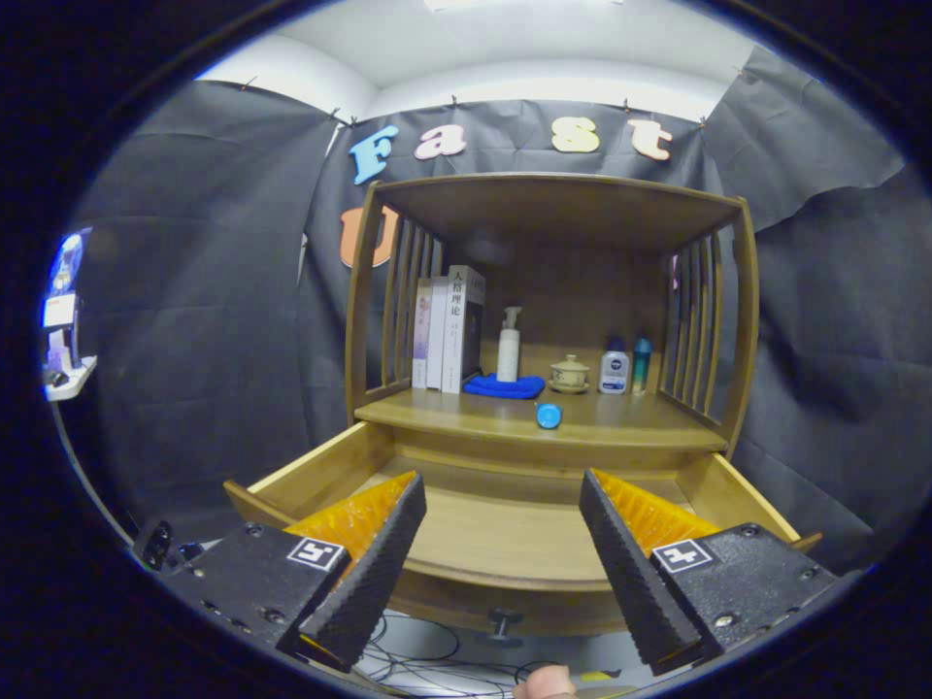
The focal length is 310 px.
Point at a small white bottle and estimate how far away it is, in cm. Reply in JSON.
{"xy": [615, 365], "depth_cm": 64.9}
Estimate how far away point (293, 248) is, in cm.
96.0
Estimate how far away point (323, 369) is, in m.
1.128
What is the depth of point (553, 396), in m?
0.608
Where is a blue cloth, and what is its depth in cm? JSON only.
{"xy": [516, 389], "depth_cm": 59.1}
